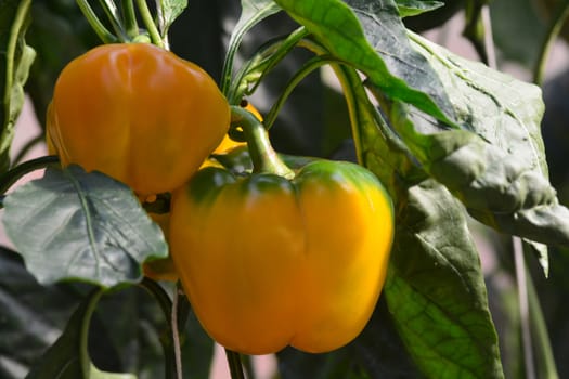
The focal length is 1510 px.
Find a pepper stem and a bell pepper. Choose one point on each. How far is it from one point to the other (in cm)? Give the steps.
Pepper stem: at (259, 144), depth ≈ 59.7 cm
Bell pepper: at (282, 252), depth ≈ 56.5 cm
Offset across the image ≈ 4.2 cm
Depth offset = 59.7 − 56.5 = 3.2 cm
Straight-line distance = √(offset across the image² + depth offset²) = √(4.2² + 3.2²) = 5.3 cm
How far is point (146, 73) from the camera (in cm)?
56.6
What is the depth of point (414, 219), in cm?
64.5
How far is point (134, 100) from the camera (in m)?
0.56
